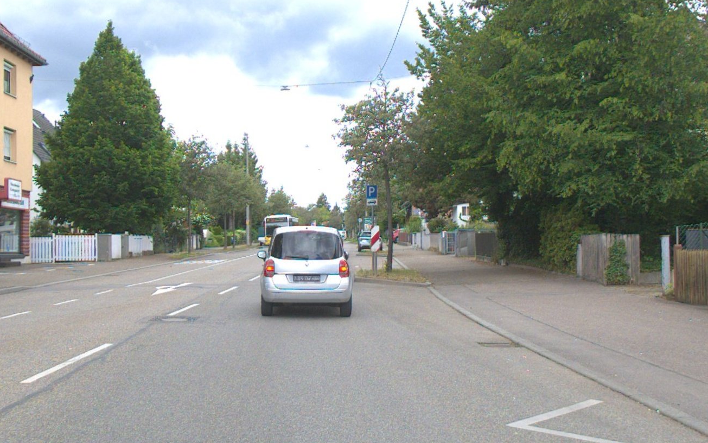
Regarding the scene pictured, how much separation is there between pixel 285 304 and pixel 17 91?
91.6 ft

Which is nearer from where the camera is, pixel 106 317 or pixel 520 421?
pixel 520 421

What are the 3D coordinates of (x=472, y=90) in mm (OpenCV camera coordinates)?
(3394, -3591, 25431)

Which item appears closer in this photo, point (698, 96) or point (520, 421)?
point (520, 421)

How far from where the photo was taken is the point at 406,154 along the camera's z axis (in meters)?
26.7

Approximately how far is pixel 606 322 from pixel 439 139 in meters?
13.8

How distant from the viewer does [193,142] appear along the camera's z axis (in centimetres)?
5335

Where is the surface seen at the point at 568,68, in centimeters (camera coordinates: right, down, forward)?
(586, -399, 2435)

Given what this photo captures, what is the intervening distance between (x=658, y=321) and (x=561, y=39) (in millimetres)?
12961

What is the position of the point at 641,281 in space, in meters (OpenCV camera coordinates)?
(7.01, 1.39, 21.79)

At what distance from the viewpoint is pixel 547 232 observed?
1049 inches

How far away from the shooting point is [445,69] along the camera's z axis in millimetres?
30987

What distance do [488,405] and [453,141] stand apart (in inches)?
745

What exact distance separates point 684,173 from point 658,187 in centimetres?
69

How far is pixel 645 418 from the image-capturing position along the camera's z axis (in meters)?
7.47

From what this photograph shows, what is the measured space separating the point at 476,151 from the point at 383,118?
304 centimetres

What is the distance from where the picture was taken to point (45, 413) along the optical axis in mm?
7399

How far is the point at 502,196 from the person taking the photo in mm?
31421

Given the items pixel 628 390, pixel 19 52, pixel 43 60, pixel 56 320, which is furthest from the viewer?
pixel 43 60

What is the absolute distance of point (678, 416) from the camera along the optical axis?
7.52 metres

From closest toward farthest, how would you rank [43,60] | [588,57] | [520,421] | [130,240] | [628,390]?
[520,421], [628,390], [588,57], [43,60], [130,240]

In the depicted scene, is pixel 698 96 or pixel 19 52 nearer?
pixel 698 96

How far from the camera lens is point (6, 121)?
3696cm
